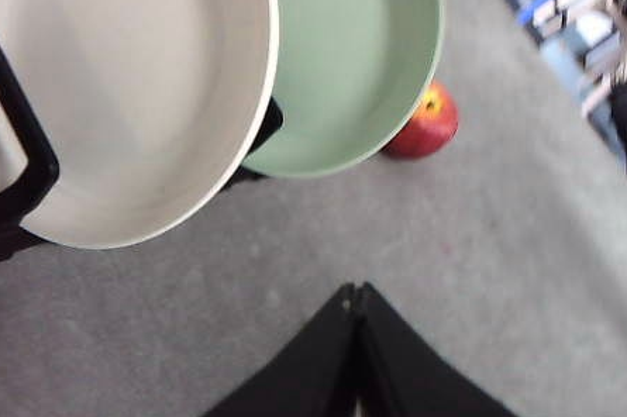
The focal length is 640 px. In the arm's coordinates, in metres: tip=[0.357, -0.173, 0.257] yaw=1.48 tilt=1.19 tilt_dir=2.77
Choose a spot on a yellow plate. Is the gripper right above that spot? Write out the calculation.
Yellow plate: pixel (106, 50)
Going straight down, the gripper lands: below the image
Error right in the image: about -0.056 m
Error up in the image: about 0.205 m
Image right, in the arm's axes = (cos(yaw), sin(yaw)) = (cos(1.48), sin(1.48)) = (0.091, 0.996)
Image up, in the arm's axes = (-sin(yaw), cos(yaw)) = (-0.996, 0.091)
Move = error right * image right + error up * image up = -0.056 * (0.091, 0.996) + 0.205 * (-0.996, 0.091) = (-0.209, -0.037) m
New position = tip + move = (0.357, -0.173) + (-0.209, -0.037) = (0.148, -0.210) m
Distance to move = sqrt((-0.209)^2 + (-0.037)^2) = 0.212 m
Lined up (within 0.02 m)? 0.212 >= 0.02, so no
